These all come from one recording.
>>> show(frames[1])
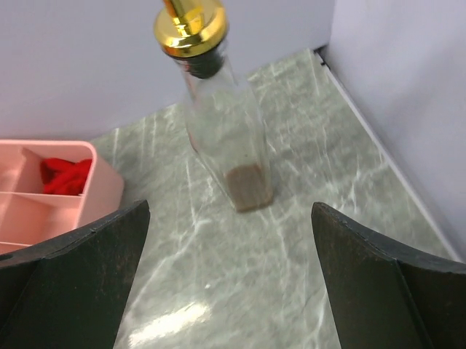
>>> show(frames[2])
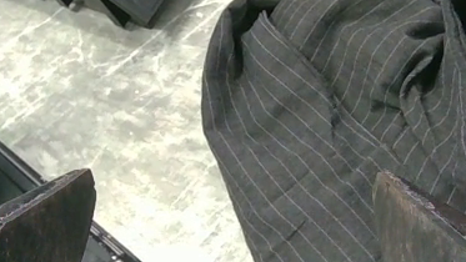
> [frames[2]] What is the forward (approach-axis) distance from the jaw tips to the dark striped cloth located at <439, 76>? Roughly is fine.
15 centimetres
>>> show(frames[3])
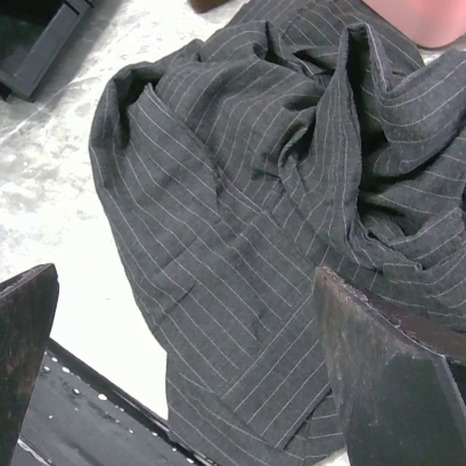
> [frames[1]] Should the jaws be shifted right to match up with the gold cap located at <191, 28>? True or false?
False
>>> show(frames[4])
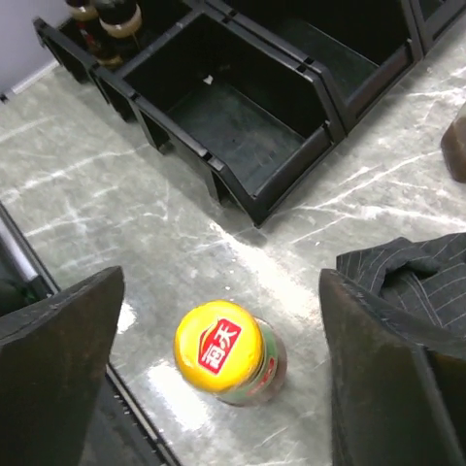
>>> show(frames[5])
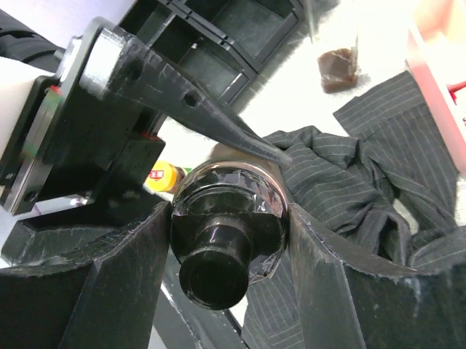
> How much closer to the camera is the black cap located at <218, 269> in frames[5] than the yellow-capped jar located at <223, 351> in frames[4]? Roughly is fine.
4 centimetres
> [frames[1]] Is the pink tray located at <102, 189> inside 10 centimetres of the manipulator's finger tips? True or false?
False
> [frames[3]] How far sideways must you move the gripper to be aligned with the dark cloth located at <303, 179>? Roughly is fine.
Right 8 centimetres
